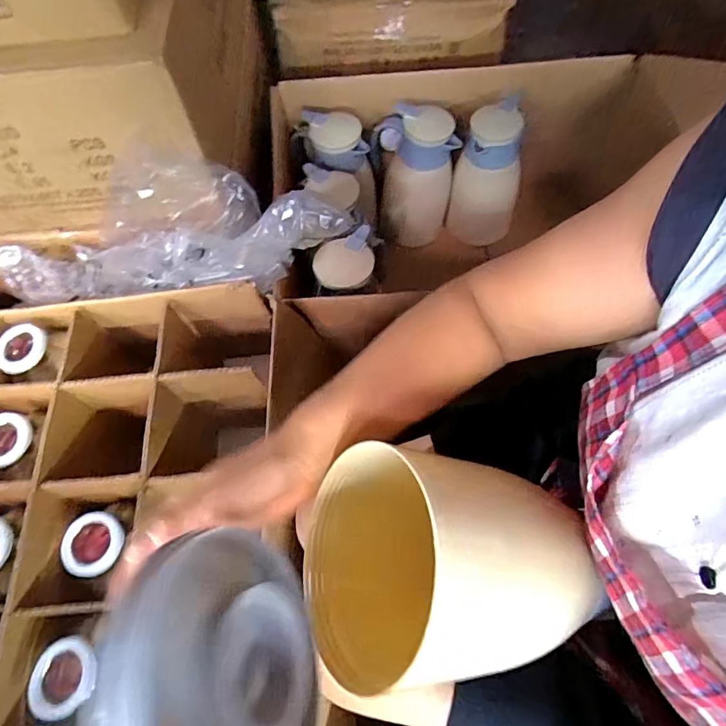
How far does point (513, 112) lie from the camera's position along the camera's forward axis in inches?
33.28

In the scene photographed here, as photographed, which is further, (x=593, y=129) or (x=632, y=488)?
(x=593, y=129)

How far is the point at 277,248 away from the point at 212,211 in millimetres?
131

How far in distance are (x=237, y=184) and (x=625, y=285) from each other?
1.627ft

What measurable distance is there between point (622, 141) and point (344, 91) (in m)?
0.599

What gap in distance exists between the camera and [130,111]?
0.499 metres

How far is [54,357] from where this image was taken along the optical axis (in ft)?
1.950

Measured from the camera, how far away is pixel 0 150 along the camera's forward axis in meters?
0.527

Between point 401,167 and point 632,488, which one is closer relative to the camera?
point 632,488

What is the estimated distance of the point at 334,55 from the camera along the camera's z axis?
947 millimetres

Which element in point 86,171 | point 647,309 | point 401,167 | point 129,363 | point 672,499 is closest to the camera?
point 672,499

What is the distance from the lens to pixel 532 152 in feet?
3.183

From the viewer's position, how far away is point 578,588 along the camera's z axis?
317mm

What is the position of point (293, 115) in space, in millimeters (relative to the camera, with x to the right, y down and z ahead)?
(-132, -472, 917)

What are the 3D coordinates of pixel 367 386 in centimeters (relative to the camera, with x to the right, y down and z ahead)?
(0.3, 1.8, 36.3)

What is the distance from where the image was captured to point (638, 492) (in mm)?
265

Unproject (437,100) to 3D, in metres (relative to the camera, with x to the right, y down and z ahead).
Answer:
(0.138, -0.483, 0.886)

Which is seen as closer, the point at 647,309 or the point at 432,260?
the point at 647,309

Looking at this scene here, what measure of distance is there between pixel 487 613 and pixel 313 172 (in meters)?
0.684

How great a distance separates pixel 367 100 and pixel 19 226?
1.996ft

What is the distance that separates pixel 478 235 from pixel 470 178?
0.144m

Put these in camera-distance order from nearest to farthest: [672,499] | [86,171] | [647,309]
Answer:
[672,499], [647,309], [86,171]

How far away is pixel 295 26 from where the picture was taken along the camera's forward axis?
3.044 feet
